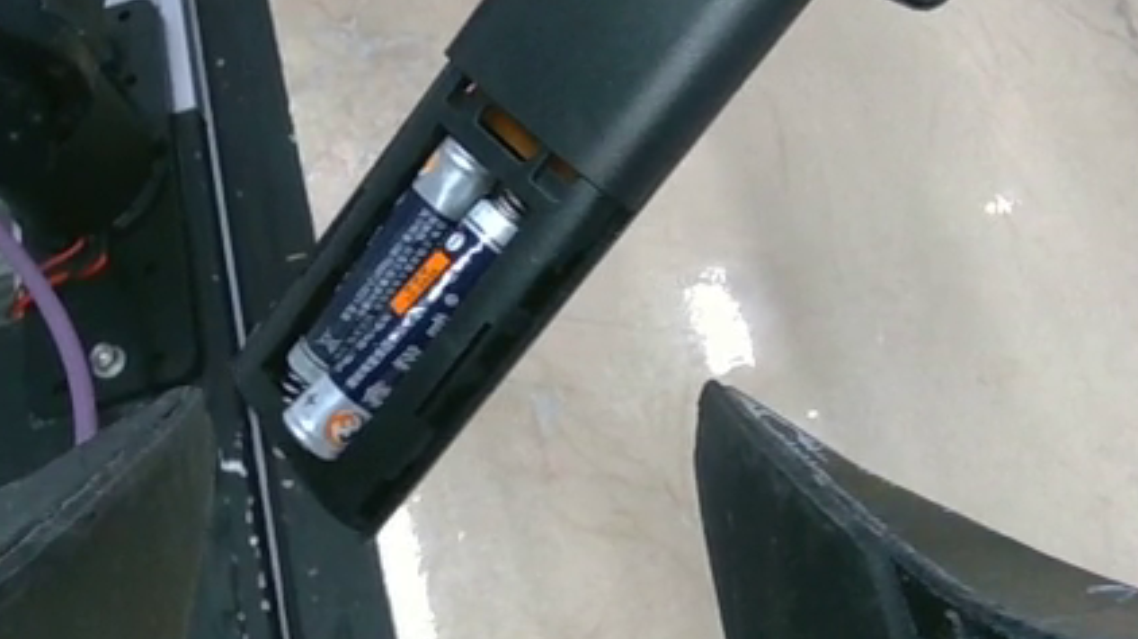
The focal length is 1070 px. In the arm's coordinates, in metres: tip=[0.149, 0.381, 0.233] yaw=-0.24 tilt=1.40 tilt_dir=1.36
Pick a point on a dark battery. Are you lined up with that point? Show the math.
Dark battery: at (346, 397)
Going straight down, the gripper lands at: (450, 408)
Error right in the image ≈ -0.014 m
Error up in the image ≈ 0.001 m
Image right, in the arm's axes = (cos(yaw), sin(yaw)) = (cos(-0.24), sin(-0.24)) = (0.971, -0.238)
Image up, in the arm's axes = (-sin(yaw), cos(yaw)) = (0.238, 0.971)
Move = error right × image right + error up × image up = -0.014 × (0.971, -0.238) + 0.001 × (0.238, 0.971) = (-0.013, 0.004) m
New position = tip + move = (0.149, 0.381) + (-0.013, 0.004) = (0.136, 0.385) m
Distance to move = √((-0.013)² + 0.004²) = 0.014 m
Lined up (within 0.02 m)? 0.014 < 0.02, so yes
